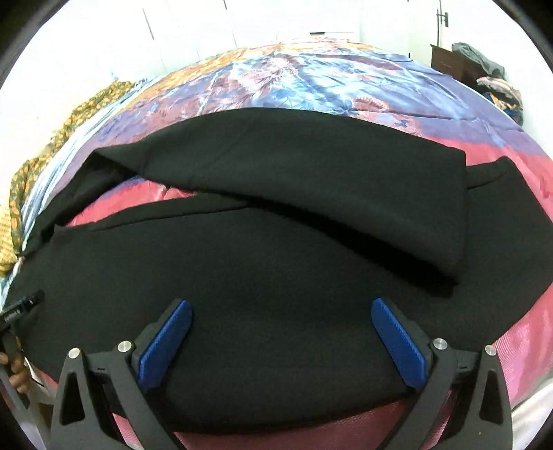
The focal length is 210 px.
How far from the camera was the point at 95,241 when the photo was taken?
0.467 ft

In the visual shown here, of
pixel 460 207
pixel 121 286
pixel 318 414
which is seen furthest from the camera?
pixel 121 286

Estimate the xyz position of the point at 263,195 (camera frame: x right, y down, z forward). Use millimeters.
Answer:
(-10, -26, 129)

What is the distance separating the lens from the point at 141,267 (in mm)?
122

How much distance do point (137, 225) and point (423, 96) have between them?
34.3 cm

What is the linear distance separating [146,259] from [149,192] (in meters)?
0.080

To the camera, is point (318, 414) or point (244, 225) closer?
point (318, 414)

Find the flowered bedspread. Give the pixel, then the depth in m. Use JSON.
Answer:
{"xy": [311, 76], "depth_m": 0.247}

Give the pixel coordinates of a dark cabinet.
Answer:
[449, 59]

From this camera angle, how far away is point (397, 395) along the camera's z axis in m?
0.062

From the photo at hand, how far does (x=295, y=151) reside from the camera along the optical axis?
13.8 cm

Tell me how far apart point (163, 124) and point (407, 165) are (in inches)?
13.15

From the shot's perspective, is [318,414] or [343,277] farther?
[343,277]

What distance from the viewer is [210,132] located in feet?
0.584

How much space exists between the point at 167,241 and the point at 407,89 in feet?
1.046

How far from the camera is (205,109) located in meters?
0.246

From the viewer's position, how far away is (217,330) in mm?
95

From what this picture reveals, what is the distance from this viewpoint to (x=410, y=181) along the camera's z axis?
10.5 cm

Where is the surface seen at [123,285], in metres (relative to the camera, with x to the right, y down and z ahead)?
(-0.106, 0.033, 0.115)
